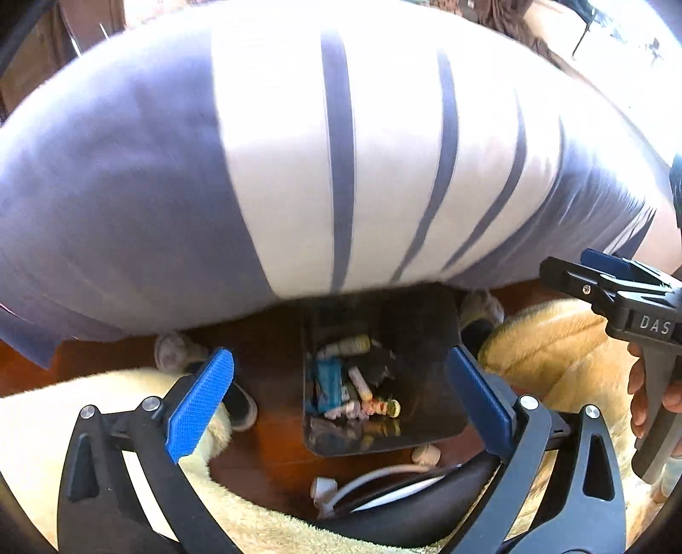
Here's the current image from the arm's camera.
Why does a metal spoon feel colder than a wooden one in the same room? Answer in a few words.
Metal conducts heat away faster

what is distance between the floor near (264, 460) and the blurred striped pillow near (299, 162)
In cm, please. Leave out the unit.
49.8

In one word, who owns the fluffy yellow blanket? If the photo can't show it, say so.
Unknown

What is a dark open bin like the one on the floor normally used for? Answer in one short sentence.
It is normally used for holding rubbish or storing loose items.

What distance separates the blurred striped pillow near (299, 162) from the camera (cm)? Leave out the unit.
9.9

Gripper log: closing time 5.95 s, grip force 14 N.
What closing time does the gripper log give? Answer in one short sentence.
The log gives a closing time of 5.95 s.

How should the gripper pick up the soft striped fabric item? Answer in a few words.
Pinch a loose edge gently

